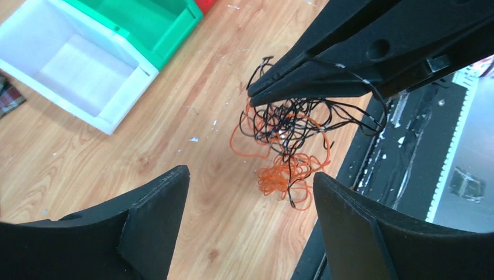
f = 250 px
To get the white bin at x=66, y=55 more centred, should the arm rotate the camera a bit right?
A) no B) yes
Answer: A
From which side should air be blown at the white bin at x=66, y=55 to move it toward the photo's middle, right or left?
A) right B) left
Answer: B
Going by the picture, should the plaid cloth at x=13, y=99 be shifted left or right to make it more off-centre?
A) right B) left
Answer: B
